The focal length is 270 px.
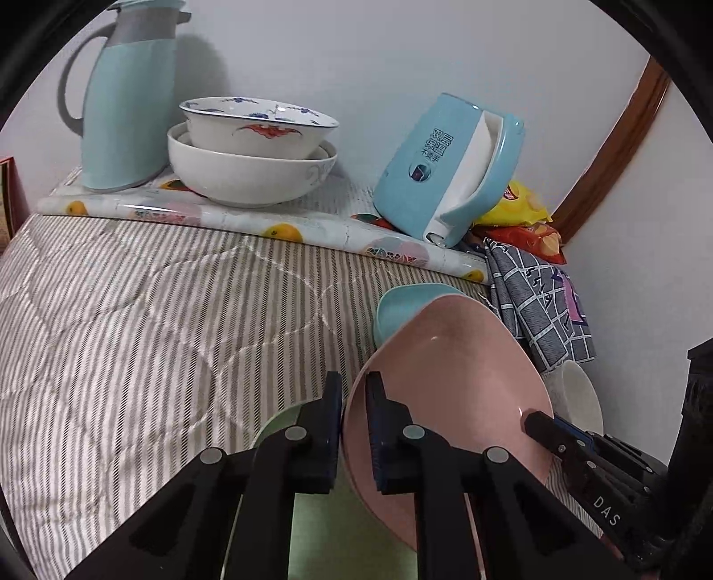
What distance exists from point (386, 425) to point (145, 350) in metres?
0.171

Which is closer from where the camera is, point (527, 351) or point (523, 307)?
point (523, 307)

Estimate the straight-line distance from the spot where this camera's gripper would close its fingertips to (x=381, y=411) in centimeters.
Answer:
4.0

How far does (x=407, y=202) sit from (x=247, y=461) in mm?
324

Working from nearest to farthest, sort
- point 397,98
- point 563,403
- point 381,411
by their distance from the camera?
point 381,411 < point 563,403 < point 397,98

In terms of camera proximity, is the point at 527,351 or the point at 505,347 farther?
the point at 527,351

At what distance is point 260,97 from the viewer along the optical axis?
282 millimetres

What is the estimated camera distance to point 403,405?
0.096 m

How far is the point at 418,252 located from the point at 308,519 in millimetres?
276

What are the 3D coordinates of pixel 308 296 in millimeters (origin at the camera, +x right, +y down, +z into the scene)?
(-38, -12, 236)

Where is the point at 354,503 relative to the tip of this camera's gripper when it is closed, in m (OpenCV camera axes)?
(0.002, 0.088, 0.012)

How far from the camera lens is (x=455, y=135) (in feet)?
0.832

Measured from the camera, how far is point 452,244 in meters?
0.359

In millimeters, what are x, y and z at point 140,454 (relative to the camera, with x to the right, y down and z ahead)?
(-129, 88, 112)

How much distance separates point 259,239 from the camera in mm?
253

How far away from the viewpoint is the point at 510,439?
0.495ft

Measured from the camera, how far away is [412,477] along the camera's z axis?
65mm

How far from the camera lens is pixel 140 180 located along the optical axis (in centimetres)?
22.7

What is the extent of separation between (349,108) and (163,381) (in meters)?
0.404

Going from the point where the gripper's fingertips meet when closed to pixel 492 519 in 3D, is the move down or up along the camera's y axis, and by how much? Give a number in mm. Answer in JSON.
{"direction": "down", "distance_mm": 20}

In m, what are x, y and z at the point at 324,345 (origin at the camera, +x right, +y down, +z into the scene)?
(-0.021, 0.028, 0.213)

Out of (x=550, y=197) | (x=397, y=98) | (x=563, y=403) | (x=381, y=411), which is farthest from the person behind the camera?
(x=550, y=197)

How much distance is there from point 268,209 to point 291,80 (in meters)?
0.212

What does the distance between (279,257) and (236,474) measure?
0.212 metres

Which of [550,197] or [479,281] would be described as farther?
[550,197]

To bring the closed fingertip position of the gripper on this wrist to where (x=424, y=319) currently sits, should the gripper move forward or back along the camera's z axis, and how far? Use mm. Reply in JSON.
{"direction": "forward", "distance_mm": 36}

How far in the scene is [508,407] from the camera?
16.7 centimetres
